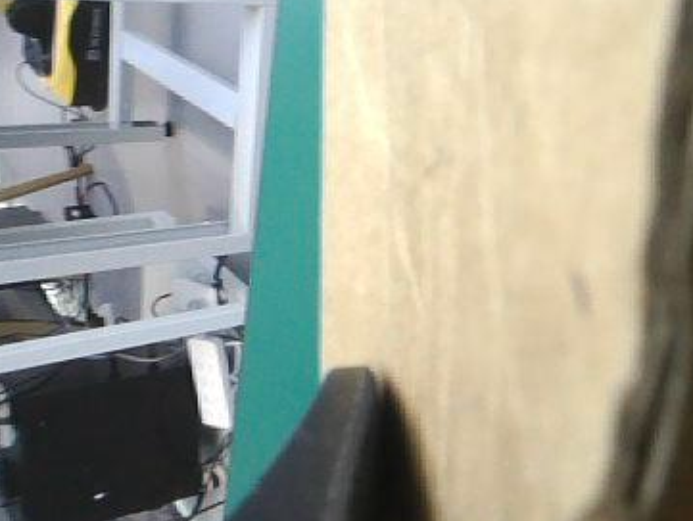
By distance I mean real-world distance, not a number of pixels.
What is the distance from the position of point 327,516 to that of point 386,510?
0.028m

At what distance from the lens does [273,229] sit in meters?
0.539

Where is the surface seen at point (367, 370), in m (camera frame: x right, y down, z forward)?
(0.003, 0.013, 0.114)

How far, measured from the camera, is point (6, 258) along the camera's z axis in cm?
238.1

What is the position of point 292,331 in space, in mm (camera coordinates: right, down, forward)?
(-29, 39, 530)

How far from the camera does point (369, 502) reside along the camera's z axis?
0.306ft

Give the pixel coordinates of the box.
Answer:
(513, 152)

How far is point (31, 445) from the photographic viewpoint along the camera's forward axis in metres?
2.822

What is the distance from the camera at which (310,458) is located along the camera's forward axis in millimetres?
94

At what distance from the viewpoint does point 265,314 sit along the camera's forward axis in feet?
1.838

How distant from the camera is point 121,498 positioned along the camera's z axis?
9.783 feet

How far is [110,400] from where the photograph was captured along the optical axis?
287.8 centimetres
